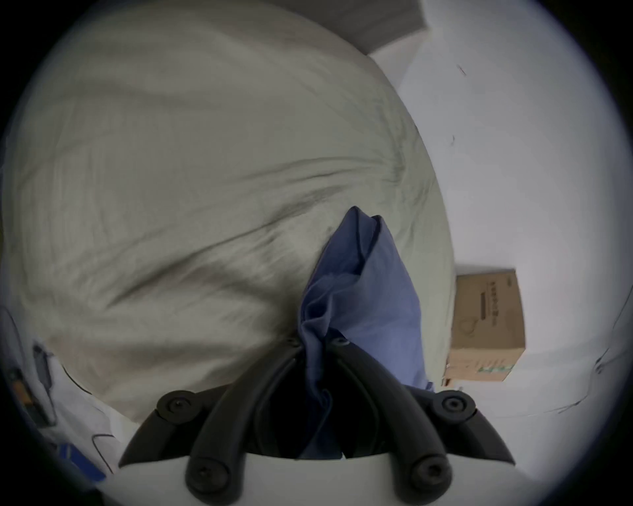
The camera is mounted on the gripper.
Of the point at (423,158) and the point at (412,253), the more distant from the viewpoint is the point at (423,158).
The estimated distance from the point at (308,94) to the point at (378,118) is 19.4 centimeters.
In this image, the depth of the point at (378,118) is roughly 25.6 centimeters.
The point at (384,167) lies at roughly 22.3 centimeters from the camera.
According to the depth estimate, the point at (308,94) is 12.7 centimeters from the camera.
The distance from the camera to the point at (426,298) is 32.5 centimeters.
